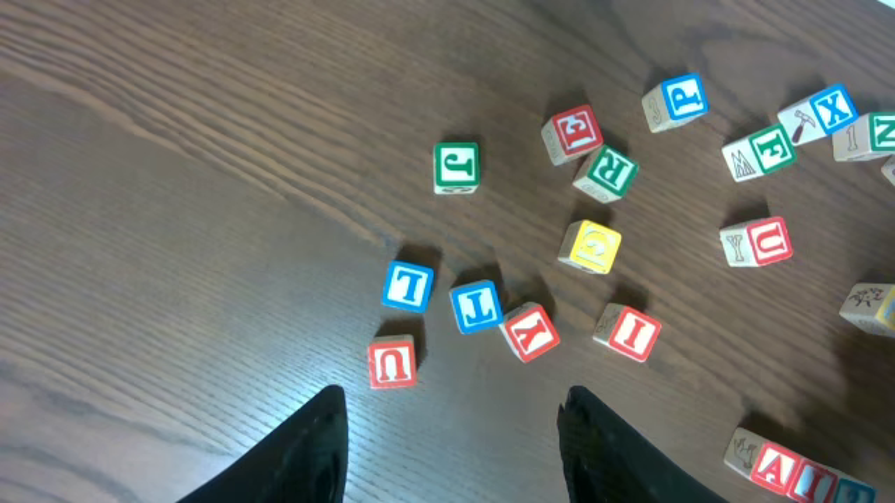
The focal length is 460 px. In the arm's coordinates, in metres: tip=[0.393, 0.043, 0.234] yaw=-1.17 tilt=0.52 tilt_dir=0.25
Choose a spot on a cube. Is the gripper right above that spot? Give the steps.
Cube: pixel (604, 179)
Going straight down, the gripper lands at: (420, 316)
Gap right in the picture ≈ 0.126 m
Gap up in the picture ≈ 0.099 m
Picture right, in the arm's axes = (cos(yaw), sin(yaw)) = (cos(-1.17), sin(-1.17)) = (0.390, -0.921)
Picture up, in the arm's axes = (-sin(yaw), cos(yaw)) = (0.921, 0.390)
Move = gap right × picture right + gap up × picture up = 0.126 × (0.390, -0.921) + 0.099 × (0.921, 0.390) = (0.140, -0.077) m
Goal = tip + move = (0.393, 0.043) + (0.140, -0.077) = (0.533, -0.034) m
Distance to move = √(0.140² + (-0.077)²) = 0.160 m
Lined up (within 0.02 m)? 0.160 ≥ 0.02, so no
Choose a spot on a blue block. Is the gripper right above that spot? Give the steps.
Blue block: pixel (411, 278)
Going straight down, the gripper lands at: (420, 316)
Gap right in the picture ≈ -0.007 m
Gap up in the picture ≈ 0.028 m
Picture right, in the arm's axes = (cos(yaw), sin(yaw)) = (cos(-1.17), sin(-1.17)) = (0.390, -0.921)
Picture up, in the arm's axes = (-sin(yaw), cos(yaw)) = (0.921, 0.390)
Move = gap right × picture right + gap up × picture up = -0.007 × (0.390, -0.921) + 0.028 × (0.921, 0.390) = (0.023, 0.017) m
Goal = tip + move = (0.393, 0.043) + (0.023, 0.017) = (0.416, 0.060) m
Distance to move = √(0.023² + 0.017²) = 0.029 m
Lined up (within 0.02 m)? 0.029 ≥ 0.02, so no
